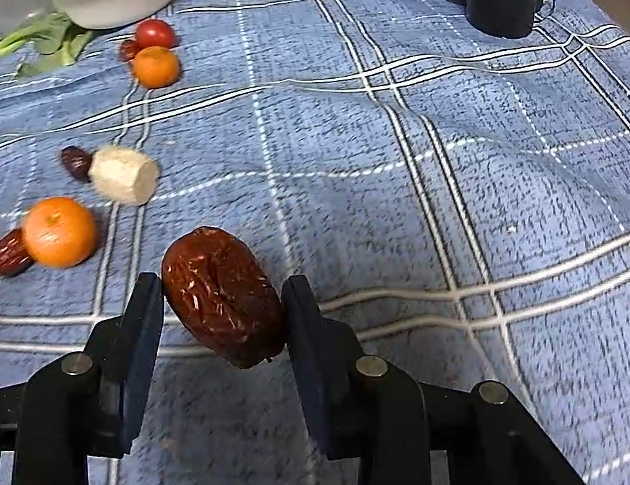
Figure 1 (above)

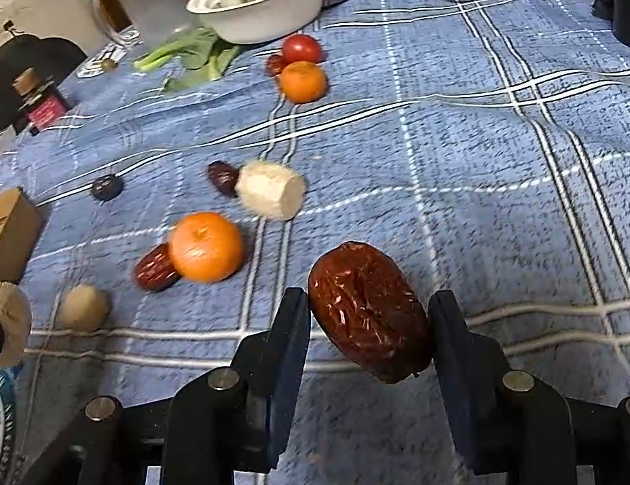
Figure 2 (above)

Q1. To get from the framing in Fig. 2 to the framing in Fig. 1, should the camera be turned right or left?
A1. right

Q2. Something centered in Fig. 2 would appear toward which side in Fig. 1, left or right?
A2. left

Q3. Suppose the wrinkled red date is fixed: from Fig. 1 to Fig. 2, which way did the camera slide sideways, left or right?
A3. left

